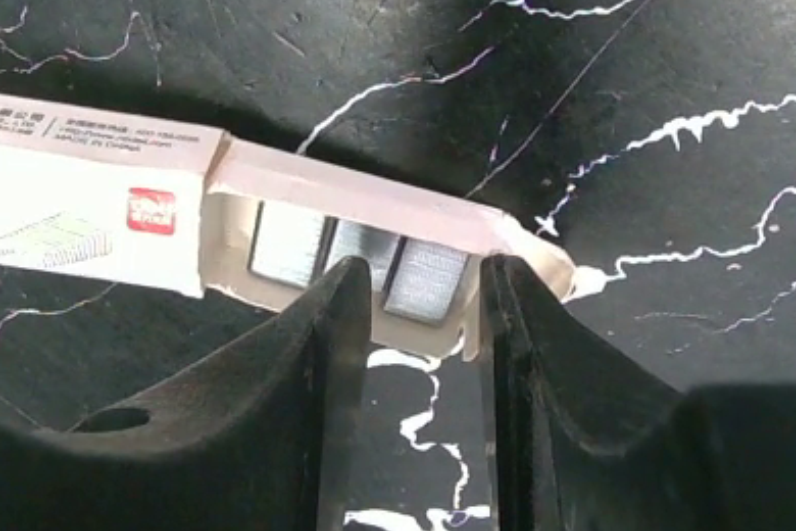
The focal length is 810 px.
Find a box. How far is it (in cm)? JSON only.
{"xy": [3, 180], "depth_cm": 13.3}
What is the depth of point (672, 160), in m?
0.146
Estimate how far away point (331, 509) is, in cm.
11.0
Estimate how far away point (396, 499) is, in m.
0.200
